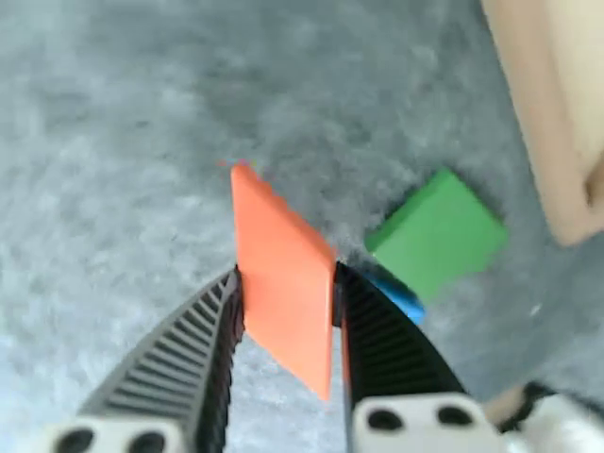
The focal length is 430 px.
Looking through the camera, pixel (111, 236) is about 14 cm away.
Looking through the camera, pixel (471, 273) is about 16 cm away.
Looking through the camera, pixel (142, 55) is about 11 cm away.
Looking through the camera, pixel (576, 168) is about 13 cm away.
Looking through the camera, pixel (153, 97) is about 12 cm away.
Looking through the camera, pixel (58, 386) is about 17 cm away.
